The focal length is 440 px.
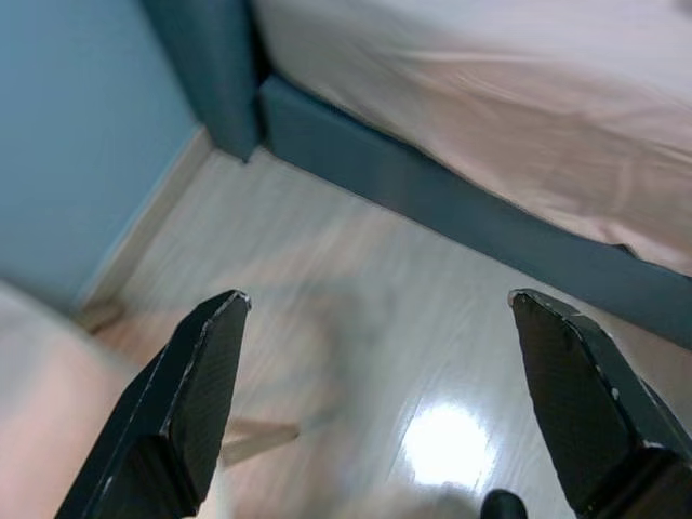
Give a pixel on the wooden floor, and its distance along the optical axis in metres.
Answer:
[357, 357], 0.762 metres

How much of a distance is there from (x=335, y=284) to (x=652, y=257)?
48.0 centimetres

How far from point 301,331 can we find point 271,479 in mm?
239

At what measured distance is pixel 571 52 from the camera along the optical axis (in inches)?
16.91

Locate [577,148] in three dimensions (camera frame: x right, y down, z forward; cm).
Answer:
(24.2, -11.9, 47.1)

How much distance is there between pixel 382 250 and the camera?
2.708ft

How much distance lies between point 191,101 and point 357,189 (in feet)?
1.04

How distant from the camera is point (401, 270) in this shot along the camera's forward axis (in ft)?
2.66

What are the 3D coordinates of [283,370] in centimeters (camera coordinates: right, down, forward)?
(-11.3, 18.8, 76.0)

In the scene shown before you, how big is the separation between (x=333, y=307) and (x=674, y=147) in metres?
0.54

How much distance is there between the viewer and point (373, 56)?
0.49 meters

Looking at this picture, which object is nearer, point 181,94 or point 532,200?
point 532,200

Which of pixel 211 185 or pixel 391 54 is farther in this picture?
pixel 211 185

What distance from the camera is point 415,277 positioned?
804mm

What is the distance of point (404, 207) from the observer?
78.2 centimetres

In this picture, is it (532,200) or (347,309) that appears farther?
(347,309)

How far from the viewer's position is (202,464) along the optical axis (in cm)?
7.8

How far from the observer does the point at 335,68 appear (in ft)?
1.76
